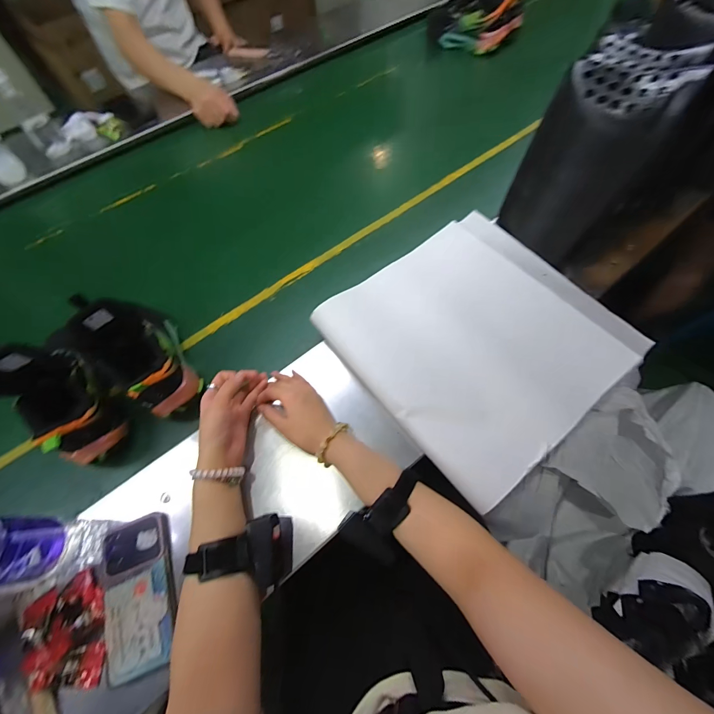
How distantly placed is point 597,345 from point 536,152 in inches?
11.70

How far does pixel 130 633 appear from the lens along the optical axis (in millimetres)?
372

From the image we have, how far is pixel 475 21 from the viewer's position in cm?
91.7

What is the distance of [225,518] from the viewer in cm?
39.9

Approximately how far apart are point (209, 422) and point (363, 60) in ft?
4.550

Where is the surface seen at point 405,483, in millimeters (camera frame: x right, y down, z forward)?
(58, 150, 391)

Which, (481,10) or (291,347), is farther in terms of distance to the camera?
(481,10)

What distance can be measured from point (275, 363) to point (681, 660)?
843 mm

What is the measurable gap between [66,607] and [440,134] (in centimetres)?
124.1

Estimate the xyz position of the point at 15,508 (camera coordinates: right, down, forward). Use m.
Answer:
(-0.522, 0.232, 0.507)

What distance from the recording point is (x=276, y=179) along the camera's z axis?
93.4 cm

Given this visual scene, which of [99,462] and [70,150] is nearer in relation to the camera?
[99,462]

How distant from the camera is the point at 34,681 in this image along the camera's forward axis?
354 millimetres

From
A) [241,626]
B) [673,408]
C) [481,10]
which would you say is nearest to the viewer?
[241,626]

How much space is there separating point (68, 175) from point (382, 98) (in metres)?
0.815

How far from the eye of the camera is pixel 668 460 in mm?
608

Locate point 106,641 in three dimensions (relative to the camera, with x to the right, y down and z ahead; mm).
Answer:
(-281, 319, 371)

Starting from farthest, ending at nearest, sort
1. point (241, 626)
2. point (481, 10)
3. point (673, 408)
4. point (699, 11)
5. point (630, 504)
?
point (481, 10), point (673, 408), point (630, 504), point (699, 11), point (241, 626)

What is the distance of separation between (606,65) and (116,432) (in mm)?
805

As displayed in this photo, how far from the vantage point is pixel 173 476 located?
1.579ft

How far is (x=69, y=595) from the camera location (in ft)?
1.271

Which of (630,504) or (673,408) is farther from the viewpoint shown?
(673,408)

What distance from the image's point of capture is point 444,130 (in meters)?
0.952
